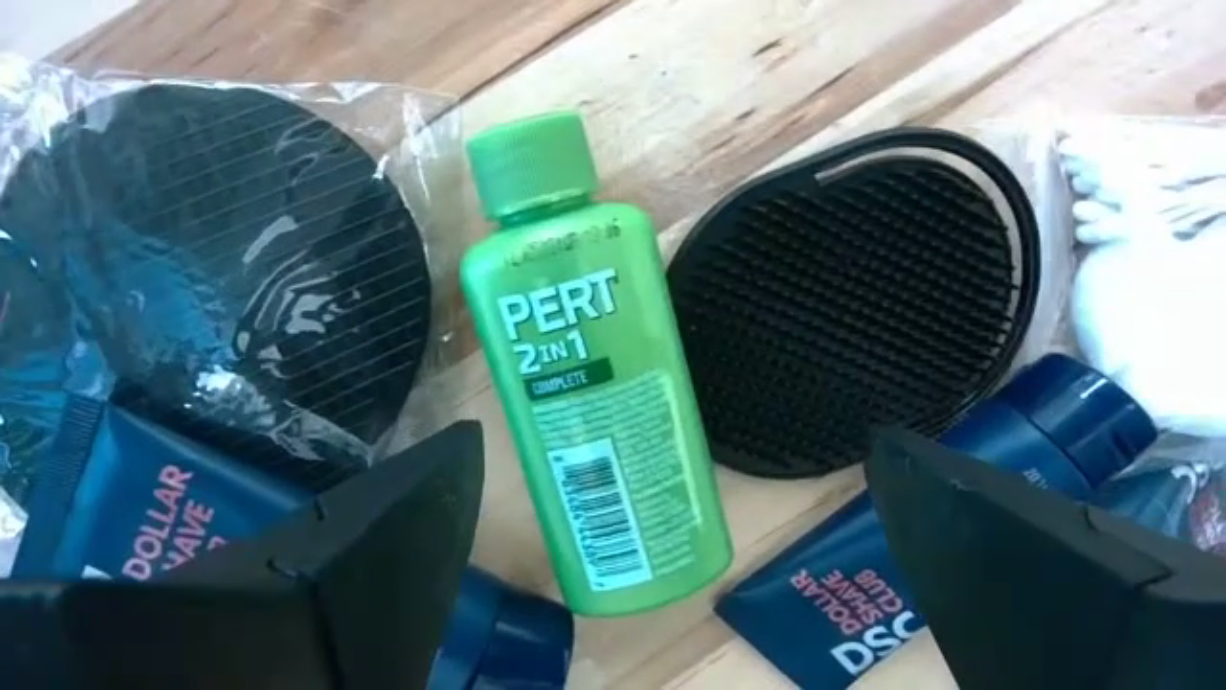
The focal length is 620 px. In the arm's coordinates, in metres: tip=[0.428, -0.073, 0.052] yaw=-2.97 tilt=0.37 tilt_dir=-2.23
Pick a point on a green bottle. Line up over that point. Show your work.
Green bottle: pixel (583, 384)
Going straight down, the gripper lands at: (655, 444)
Error right in the image ≈ -0.014 m
Error up in the image ≈ 0.013 m
Image right, in the arm's axes = (cos(yaw), sin(yaw)) = (cos(-2.97), sin(-2.97)) = (-0.985, -0.171)
Image up, in the arm's axes = (-sin(yaw), cos(yaw)) = (0.171, -0.985)
Move = error right × image right + error up × image up = -0.014 × (-0.985, -0.171) + 0.013 × (0.171, -0.985) = (0.016, -0.010) m
New position = tip + move = (0.428, -0.073) + (0.016, -0.010) = (0.444, -0.083) m
Distance to move = √(0.016² + (-0.010)²) = 0.019 m
Already lined up (within 0.02 m)? 0.019 < 0.02, so yes
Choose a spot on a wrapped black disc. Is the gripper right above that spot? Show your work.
Wrapped black disc: pixel (211, 269)
Going straight down, the gripper lands at: (655, 444)
Error right in the image ≈ -0.080 m
Error up in the image ≈ 0.033 m
Image right, in the arm's axes = (cos(yaw), sin(yaw)) = (cos(-2.97), sin(-2.97)) = (-0.985, -0.171)
Image up, in the arm's axes = (-sin(yaw), cos(yaw)) = (0.171, -0.985)
Move = error right × image right + error up × image up = -0.080 × (-0.985, -0.171) + 0.033 × (0.171, -0.985) = (0.084, -0.019) m
New position = tip + move = (0.428, -0.073) + (0.084, -0.019) = (0.512, -0.092) m
Distance to move = √(0.084² + (-0.019)²) = 0.086 m
Lined up (within 0.02 m)? 0.086 ≥ 0.02, so no
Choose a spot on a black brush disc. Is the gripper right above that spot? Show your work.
Black brush disc: pixel (864, 305)
Going straight down, the gripper lands at: (655, 444)
Error right in the image ≈ 0.056 m
Error up in the image ≈ 0.026 m
Image right, in the arm's axes = (cos(yaw), sin(yaw)) = (cos(-2.97), sin(-2.97)) = (-0.985, -0.171)
Image up, in the arm's axes = (-sin(yaw), cos(yaw)) = (0.171, -0.985)
Move = error right × image right + error up × image up = 0.056 × (-0.985, -0.171) + 0.026 × (0.171, -0.985) = (-0.051, -0.035) m
New position = tip + move = (0.428, -0.073) + (-0.051, -0.035) = (0.377, -0.108) m
Distance to move = √((-0.051)² + (-0.035)²) = 0.062 m
Lined up (within 0.02 m)? 0.062 ≥ 0.02, so no
